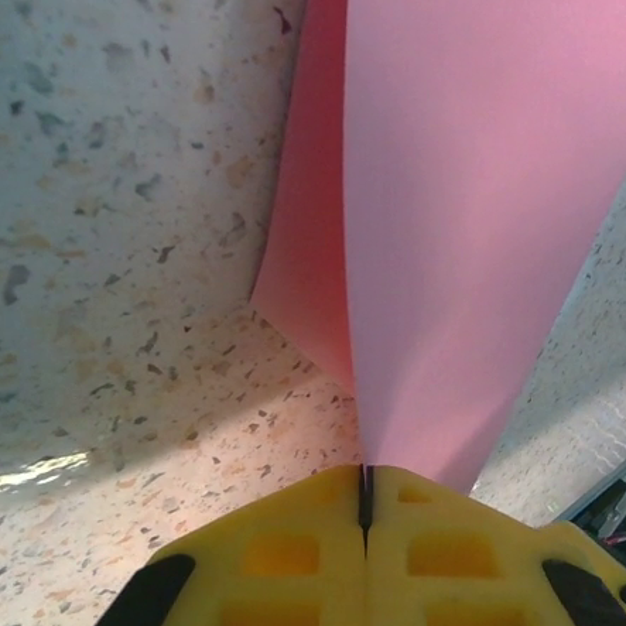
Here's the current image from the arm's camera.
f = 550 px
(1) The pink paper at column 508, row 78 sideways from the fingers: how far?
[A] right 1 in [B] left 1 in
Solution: A
